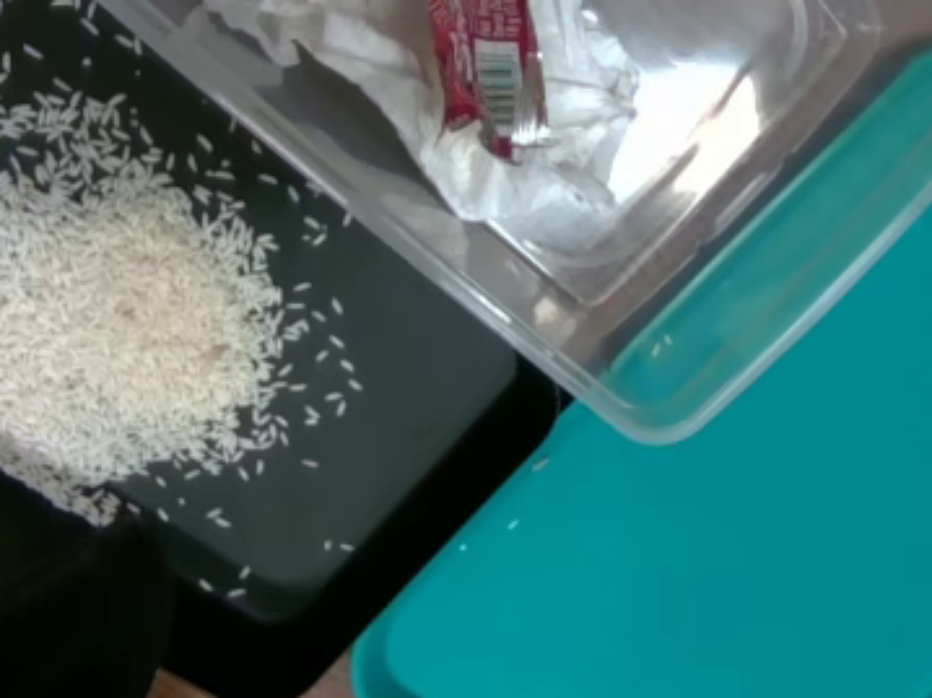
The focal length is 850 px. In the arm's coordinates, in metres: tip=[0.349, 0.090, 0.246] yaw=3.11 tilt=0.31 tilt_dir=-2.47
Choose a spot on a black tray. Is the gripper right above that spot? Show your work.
Black tray: at (421, 470)
Going straight down, the gripper lands at: (431, 203)
Gap right in the picture ≈ -0.007 m
Gap up in the picture ≈ -0.121 m
Picture right, in the arm's axes = (cos(yaw), sin(yaw)) = (cos(3.11), sin(3.11)) = (-1.000, 0.032)
Picture up, in the arm's axes = (-sin(yaw), cos(yaw)) = (-0.032, -1.000)
Move = gap right × picture right + gap up × picture up = -0.007 × (-1.000, 0.032) + (-0.121) × (-0.032, -1.000) = (0.011, 0.121) m
New position = tip + move = (0.349, 0.090) + (0.011, 0.121) = (0.360, 0.211) m
Distance to move = √(0.011² + 0.121²) = 0.121 m
Lined up (within 0.02 m)? 0.121 ≥ 0.02, so no
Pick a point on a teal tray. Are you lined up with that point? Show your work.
Teal tray: at (715, 579)
Going straight down, the gripper lands at: (431, 203)
Gap right in the picture ≈ 0.131 m
Gap up in the picture ≈ -0.196 m
Picture right, in the arm's axes = (cos(yaw), sin(yaw)) = (cos(3.11), sin(3.11)) = (-1.000, 0.032)
Picture up, in the arm's axes = (-sin(yaw), cos(yaw)) = (-0.032, -1.000)
Move = gap right × picture right + gap up × picture up = 0.131 × (-1.000, 0.032) + (-0.196) × (-0.032, -1.000) = (-0.125, 0.200) m
New position = tip + move = (0.349, 0.090) + (-0.125, 0.200) = (0.224, 0.290) m
Distance to move = √((-0.125)² + 0.200²) = 0.236 m
Lined up (within 0.02 m)? 0.236 ≥ 0.02, so no
